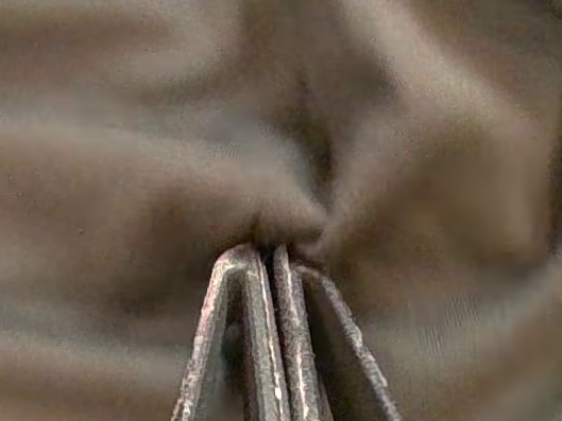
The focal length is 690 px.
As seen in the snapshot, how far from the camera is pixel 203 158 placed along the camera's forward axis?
5.04 inches

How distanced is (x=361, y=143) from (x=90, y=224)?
0.053 metres

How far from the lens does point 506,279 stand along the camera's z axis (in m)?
0.140

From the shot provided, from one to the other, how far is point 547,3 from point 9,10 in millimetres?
103

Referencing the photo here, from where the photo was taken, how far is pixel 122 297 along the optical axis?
0.428 ft

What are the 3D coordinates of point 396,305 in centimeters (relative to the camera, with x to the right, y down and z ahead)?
(2.2, 1.9, 13.6)

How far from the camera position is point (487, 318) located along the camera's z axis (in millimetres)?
138

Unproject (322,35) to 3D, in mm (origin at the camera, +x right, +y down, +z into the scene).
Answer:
(7, -34, 137)

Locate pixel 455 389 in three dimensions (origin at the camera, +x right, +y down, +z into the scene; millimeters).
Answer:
(33, 35, 133)

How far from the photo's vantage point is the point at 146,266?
0.425 ft

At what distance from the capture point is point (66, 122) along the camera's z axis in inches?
5.12

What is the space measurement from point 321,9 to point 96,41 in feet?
0.145

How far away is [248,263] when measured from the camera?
0.120 m

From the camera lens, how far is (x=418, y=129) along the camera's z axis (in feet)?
0.422

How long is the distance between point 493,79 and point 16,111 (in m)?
0.091

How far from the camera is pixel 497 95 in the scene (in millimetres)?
134

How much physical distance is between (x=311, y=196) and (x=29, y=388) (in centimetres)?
6.5
